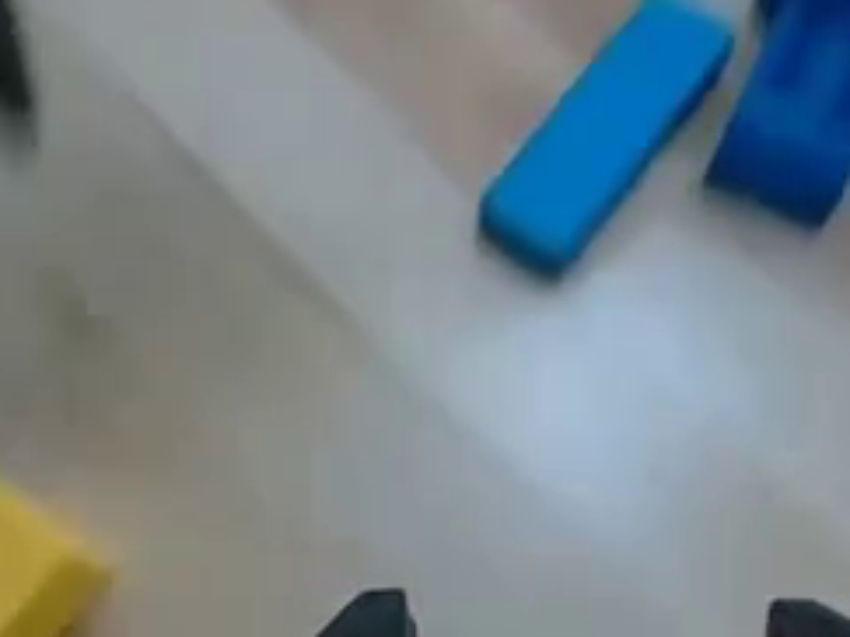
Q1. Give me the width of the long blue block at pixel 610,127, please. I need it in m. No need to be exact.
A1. Approximately 0.03 m.

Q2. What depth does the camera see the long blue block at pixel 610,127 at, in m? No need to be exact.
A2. Roughly 0.27 m from the viewpoint.

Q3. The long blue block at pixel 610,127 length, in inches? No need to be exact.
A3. About 3 in, I think.

